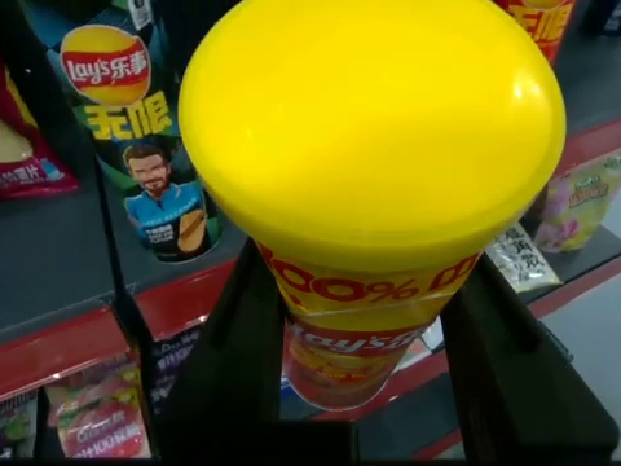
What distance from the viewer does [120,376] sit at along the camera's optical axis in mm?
680

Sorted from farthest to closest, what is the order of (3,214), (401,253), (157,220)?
(3,214), (157,220), (401,253)

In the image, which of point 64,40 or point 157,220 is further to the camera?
point 157,220

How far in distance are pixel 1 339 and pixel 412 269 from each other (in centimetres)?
33.2

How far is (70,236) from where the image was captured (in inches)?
14.38

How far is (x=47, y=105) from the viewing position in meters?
0.48

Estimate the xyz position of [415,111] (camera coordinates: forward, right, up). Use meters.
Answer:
(0.063, 0.016, 0.018)

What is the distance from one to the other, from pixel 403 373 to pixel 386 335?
2.134ft

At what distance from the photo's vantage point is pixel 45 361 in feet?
0.98

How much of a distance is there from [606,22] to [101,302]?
71.7cm

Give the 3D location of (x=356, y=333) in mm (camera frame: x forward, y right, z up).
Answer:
(89, 10, -22)

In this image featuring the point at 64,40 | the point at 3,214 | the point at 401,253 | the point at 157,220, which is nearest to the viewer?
the point at 401,253

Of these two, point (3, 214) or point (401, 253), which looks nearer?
point (401, 253)

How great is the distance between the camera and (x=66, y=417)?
2.087 ft

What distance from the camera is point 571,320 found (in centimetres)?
123.7

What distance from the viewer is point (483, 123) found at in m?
0.06

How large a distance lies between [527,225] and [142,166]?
821mm

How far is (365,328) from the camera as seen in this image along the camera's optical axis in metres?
0.09

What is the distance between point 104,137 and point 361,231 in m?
0.23

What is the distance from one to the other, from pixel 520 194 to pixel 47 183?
437mm

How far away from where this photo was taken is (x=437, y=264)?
0.206 feet

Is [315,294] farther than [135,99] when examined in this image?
No

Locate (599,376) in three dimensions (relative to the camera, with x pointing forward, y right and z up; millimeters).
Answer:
(1130, 821, -405)
